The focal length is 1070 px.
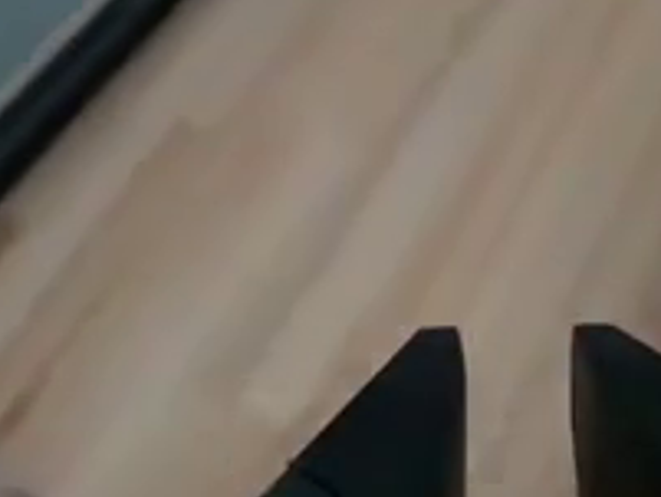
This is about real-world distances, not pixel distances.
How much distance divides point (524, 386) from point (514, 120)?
0.400ft

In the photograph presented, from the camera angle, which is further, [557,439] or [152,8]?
[152,8]

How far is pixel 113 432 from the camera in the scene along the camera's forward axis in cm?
37.6

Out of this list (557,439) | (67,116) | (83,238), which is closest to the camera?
(557,439)

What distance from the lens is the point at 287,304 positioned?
1.308 feet

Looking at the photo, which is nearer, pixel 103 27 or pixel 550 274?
pixel 550 274

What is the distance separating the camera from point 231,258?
0.412m

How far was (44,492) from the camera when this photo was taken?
36.6 cm

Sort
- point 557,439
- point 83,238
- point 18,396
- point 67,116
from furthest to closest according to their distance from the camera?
point 67,116
point 83,238
point 18,396
point 557,439

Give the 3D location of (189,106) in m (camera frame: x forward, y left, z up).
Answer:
(0.457, 0.060, 0.061)

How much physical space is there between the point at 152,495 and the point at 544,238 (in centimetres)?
16.9

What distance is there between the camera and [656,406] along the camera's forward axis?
83mm

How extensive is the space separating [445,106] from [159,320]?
14.7 centimetres

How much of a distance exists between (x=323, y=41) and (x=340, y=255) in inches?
4.53

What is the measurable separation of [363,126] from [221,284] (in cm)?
9.2

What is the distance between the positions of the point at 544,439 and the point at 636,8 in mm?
213

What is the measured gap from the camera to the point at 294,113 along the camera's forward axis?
17.75 inches

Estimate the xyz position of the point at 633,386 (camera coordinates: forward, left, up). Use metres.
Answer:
(0.087, -0.025, -0.011)

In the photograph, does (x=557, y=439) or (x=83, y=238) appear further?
(x=83, y=238)

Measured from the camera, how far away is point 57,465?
1.217 feet

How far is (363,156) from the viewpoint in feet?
1.422

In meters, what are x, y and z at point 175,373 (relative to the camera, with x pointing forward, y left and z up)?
(0.387, 0.054, -0.044)

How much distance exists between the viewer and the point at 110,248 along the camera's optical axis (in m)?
0.420
